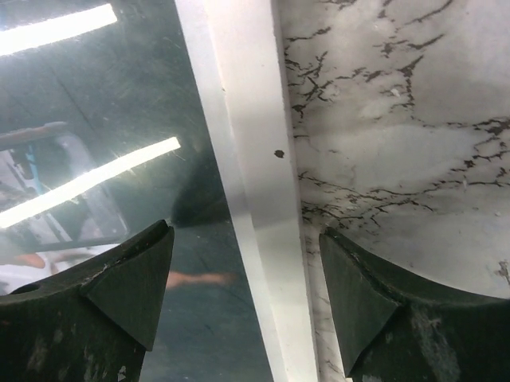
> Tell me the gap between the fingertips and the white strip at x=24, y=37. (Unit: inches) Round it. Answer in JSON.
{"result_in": 5}
